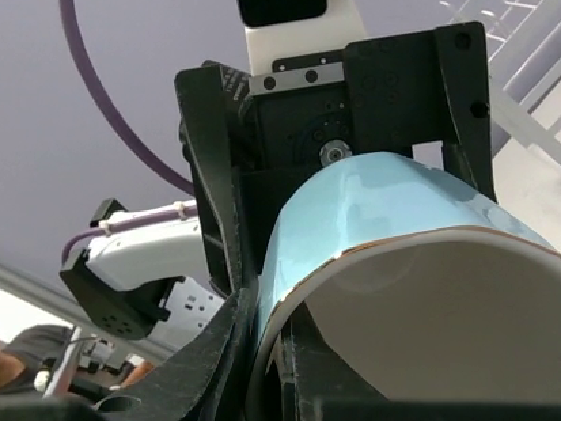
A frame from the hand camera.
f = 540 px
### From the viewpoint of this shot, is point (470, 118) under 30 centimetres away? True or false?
true

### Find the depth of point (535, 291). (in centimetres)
Roughly 12.9 centimetres.

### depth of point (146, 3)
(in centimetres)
Roughly 72.0 centimetres.

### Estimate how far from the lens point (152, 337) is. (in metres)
Roughly 0.554 metres.

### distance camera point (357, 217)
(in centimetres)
It's 11.8 centimetres away.

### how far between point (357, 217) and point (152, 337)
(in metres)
Around 0.479 metres, point to point.

